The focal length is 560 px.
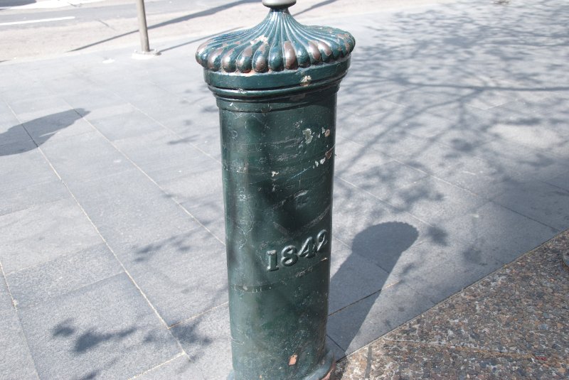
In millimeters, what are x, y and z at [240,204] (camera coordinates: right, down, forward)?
(-205, 66, 2562)

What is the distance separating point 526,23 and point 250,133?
13.2 meters

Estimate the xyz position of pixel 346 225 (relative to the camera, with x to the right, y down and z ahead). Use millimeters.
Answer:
(554, 317, 4957)

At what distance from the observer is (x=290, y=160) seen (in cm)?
249

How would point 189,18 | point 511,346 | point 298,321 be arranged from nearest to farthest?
point 298,321
point 511,346
point 189,18

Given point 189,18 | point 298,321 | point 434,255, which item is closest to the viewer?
point 298,321

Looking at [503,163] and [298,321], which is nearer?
[298,321]

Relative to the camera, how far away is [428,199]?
5.38 meters

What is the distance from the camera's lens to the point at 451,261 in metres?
4.40

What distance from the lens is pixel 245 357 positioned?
2.88 m

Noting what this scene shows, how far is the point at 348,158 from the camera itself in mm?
6324

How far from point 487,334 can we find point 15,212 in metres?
4.37

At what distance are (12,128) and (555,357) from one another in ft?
23.1

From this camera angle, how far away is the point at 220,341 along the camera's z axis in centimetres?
363

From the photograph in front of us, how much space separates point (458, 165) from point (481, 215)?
1.14 metres

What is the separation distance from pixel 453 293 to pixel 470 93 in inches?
201

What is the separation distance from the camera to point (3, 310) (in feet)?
13.1

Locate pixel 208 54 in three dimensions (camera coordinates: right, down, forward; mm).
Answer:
(-320, -575, 2354)

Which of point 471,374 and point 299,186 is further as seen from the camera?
point 471,374

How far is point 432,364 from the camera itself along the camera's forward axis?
3.37 m

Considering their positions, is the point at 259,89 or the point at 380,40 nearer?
the point at 259,89

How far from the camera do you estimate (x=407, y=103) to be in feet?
26.5

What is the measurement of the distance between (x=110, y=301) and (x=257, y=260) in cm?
188
